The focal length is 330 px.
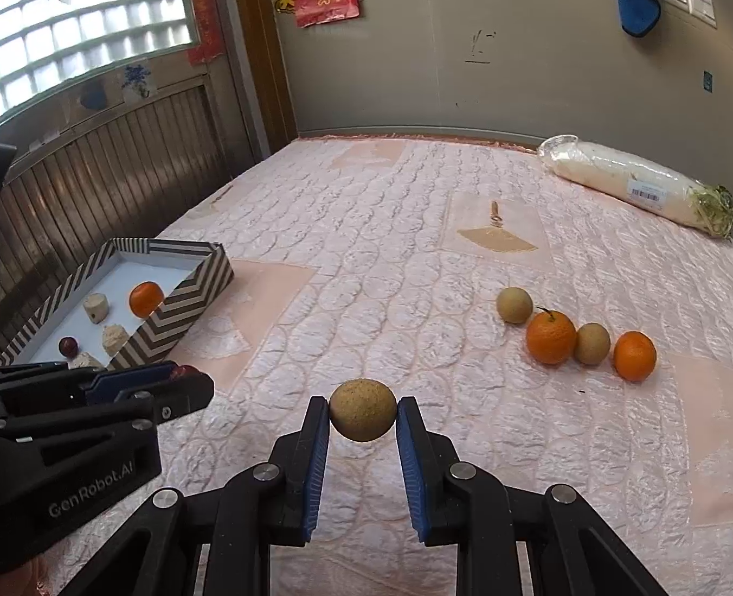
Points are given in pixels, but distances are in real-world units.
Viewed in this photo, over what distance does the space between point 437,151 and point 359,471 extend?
19.51 inches

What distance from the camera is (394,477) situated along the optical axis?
0.145 meters

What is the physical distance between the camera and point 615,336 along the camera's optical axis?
19.2cm

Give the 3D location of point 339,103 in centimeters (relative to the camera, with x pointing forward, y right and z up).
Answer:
(72.5, -6.2, 48.1)

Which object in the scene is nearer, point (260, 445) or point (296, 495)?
point (296, 495)

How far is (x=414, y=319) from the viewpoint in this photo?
22.6cm

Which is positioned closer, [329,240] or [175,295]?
[175,295]

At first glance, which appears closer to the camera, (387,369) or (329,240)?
(387,369)

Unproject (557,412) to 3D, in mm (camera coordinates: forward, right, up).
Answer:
(158, 108, -62)

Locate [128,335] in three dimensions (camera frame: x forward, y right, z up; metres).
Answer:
(0.243, -0.213, -0.030)

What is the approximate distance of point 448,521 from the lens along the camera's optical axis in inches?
2.44

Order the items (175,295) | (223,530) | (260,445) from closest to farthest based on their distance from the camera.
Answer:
(223,530)
(260,445)
(175,295)

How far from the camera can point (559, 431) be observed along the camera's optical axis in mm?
150

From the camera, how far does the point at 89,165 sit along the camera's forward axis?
14.50 inches

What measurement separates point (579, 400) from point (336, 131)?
800 mm

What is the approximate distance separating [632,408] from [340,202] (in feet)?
1.146

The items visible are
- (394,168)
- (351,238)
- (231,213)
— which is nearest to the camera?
(351,238)

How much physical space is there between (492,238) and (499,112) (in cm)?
50.1

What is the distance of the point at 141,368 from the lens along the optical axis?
13.9 centimetres

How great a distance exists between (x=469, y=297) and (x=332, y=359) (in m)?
0.109

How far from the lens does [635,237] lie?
0.930 feet

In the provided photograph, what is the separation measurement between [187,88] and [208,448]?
67.1 cm

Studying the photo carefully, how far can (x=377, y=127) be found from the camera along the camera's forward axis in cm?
73.1
